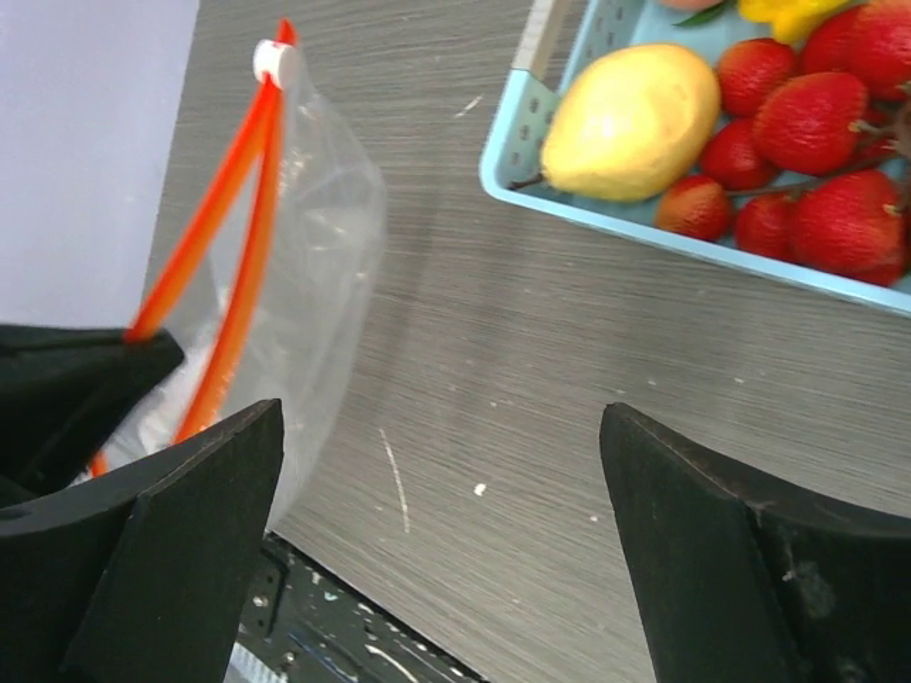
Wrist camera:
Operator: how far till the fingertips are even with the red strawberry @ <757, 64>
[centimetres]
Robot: ~18 cm
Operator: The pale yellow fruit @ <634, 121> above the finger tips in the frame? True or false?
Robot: true
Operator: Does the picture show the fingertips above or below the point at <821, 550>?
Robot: above
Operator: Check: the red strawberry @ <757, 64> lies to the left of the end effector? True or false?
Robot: false
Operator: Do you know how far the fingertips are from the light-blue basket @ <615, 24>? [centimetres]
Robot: ~28 cm
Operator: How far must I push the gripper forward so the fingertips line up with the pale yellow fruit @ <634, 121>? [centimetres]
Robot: ~16 cm
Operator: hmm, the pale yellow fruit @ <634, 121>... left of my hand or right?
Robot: right
